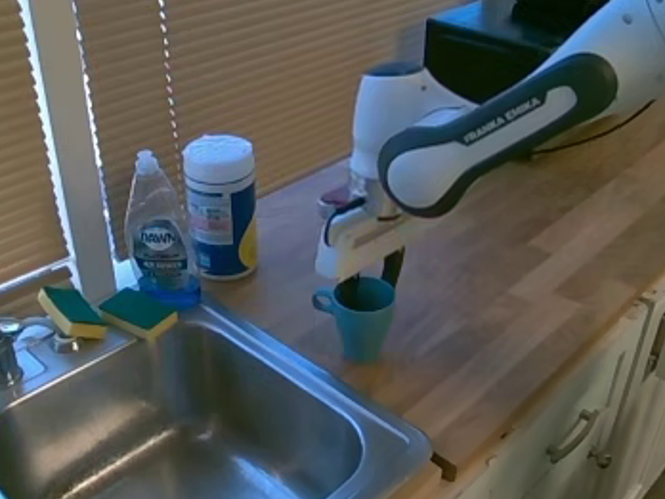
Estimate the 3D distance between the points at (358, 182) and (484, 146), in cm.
21.2
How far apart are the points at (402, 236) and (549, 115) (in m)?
0.330
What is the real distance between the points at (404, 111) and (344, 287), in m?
0.252
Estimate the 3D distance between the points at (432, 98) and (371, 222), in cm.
17.3
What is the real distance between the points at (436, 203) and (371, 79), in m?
0.179
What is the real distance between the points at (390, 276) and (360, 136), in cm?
23.6
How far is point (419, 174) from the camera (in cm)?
79.5
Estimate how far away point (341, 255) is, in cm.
93.6
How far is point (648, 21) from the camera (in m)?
0.691
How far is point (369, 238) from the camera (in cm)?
97.3
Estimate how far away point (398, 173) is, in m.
0.806
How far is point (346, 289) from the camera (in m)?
1.008
